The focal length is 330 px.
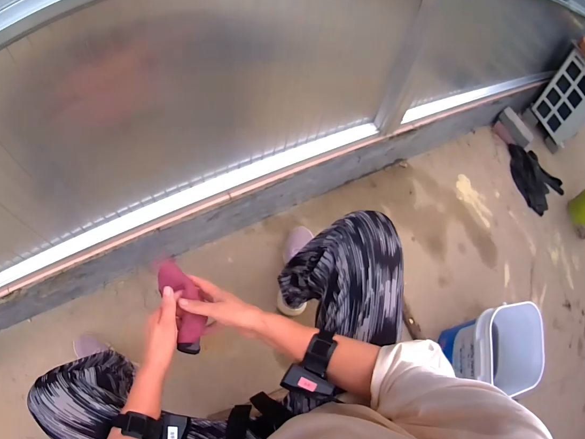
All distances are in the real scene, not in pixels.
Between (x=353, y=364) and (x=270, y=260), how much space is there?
1.760 ft

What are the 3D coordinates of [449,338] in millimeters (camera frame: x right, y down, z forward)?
(471, 329, 832)

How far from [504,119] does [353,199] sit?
0.989 meters

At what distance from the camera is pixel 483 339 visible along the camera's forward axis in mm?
674

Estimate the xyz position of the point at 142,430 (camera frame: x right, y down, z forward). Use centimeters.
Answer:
(-17.0, 26.1, 31.1)

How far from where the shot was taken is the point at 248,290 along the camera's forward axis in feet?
2.819

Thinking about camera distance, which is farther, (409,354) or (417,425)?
(409,354)

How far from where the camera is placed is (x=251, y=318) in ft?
1.438

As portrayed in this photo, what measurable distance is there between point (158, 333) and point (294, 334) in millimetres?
186

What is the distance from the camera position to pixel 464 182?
1155mm

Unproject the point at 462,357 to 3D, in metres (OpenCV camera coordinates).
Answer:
(0.479, 0.357, 0.752)

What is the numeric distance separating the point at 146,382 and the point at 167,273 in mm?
189

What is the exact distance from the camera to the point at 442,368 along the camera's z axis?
0.404 meters

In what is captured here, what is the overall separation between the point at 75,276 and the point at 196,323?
1.428 ft

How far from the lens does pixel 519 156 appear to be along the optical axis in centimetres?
123.1

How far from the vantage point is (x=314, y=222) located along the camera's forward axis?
3.256 ft

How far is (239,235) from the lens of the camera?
926mm

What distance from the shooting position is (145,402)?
34.4cm

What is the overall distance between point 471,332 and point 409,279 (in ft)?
0.906
